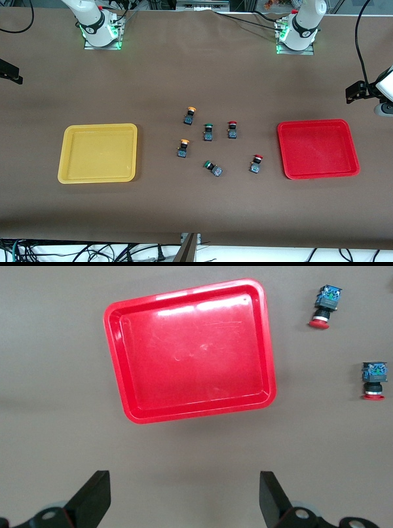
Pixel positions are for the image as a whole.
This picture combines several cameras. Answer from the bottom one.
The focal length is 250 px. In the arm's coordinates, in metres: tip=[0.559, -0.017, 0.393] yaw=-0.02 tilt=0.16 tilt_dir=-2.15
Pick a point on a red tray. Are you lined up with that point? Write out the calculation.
Red tray: at (190, 411)
Where the gripper would land: (212, 367)
Offset right in the image ≈ -0.050 m
Offset up in the image ≈ -0.091 m
Image right, in the arm's axes = (cos(yaw), sin(yaw)) = (cos(-0.02), sin(-0.02)) = (1.000, -0.020)
Image up, in the arm's axes = (-sin(yaw), cos(yaw)) = (0.020, 1.000)
Move = offset right × image right + offset up × image up = -0.050 × (1.000, -0.020) + (-0.091) × (0.020, 1.000) = (-0.052, -0.090) m
New position = tip + move = (0.559, -0.017) + (-0.052, -0.090) = (0.507, -0.107) m
Distance to move = √((-0.052)² + (-0.090)²) = 0.104 m
Lined up (within 0.02 m)? 0.104 ≥ 0.02, so no
